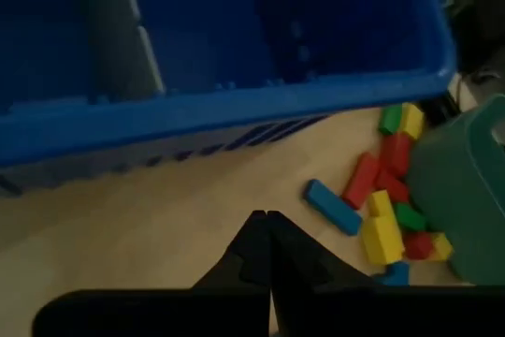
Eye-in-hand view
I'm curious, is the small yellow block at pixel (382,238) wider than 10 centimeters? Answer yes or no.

no

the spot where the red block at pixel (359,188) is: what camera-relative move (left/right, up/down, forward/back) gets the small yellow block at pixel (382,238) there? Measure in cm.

2.4 centimeters left, then 6.1 centimeters up, then 1.0 centimeters forward

